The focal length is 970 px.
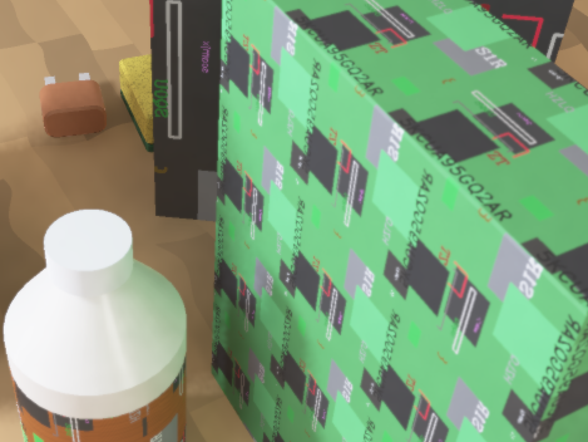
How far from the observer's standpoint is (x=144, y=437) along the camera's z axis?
36.6 cm

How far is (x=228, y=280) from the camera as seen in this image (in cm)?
40.8

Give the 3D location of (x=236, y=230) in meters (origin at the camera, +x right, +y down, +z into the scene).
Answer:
(-0.023, 0.004, 0.383)

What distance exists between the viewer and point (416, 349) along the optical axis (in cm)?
28.5

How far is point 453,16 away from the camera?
0.299 meters

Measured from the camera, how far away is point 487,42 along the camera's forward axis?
11.43 inches

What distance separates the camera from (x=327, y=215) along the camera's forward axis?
309mm

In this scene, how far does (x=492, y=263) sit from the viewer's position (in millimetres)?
239

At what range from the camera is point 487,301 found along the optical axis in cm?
24.6

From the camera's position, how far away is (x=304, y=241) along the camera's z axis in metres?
0.331
